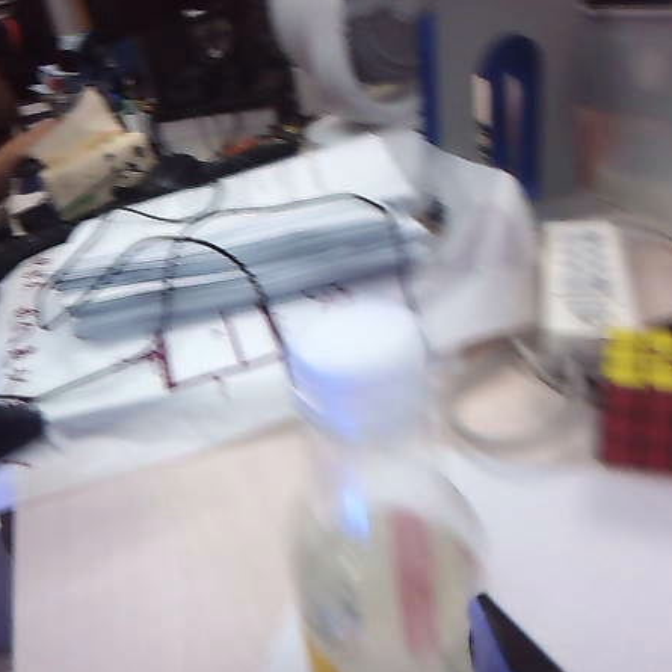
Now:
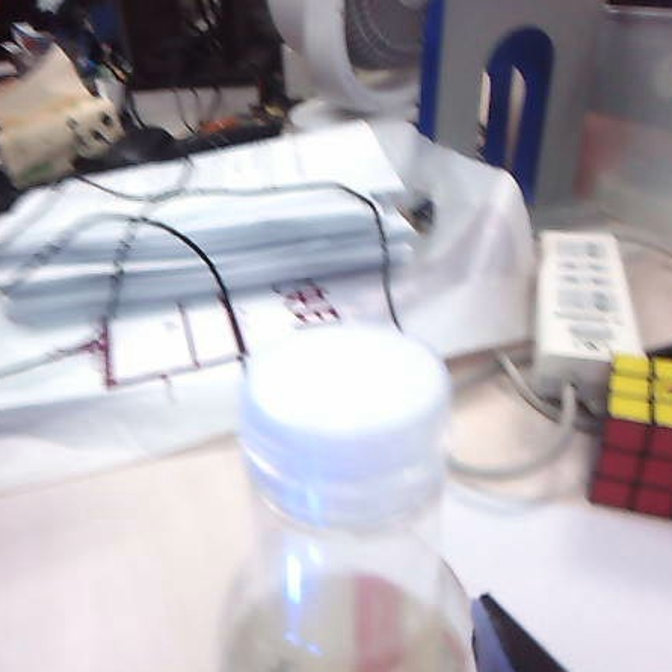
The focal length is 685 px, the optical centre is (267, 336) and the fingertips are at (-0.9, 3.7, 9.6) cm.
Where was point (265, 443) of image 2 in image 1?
[312, 388]
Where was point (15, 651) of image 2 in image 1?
[119, 611]
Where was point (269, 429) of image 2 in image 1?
[315, 377]
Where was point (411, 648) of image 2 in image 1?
[431, 543]
